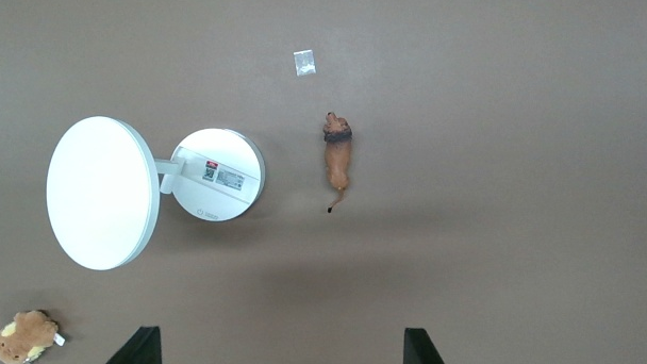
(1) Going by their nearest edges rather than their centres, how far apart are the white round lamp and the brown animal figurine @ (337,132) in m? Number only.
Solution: 0.078
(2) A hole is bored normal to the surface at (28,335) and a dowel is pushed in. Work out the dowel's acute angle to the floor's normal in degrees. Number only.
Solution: 29
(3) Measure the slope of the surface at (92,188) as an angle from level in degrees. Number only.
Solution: 18
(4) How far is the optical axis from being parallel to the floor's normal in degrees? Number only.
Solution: 7
